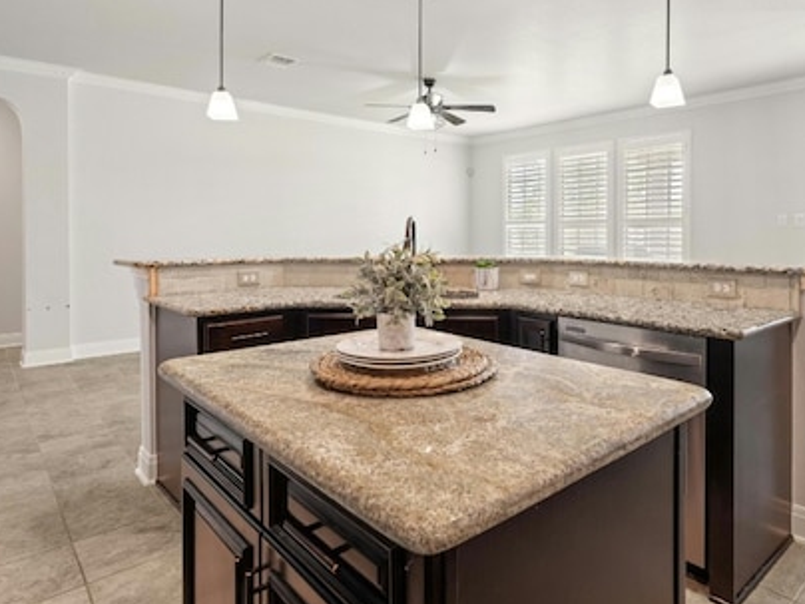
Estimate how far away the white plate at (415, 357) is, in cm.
139.8
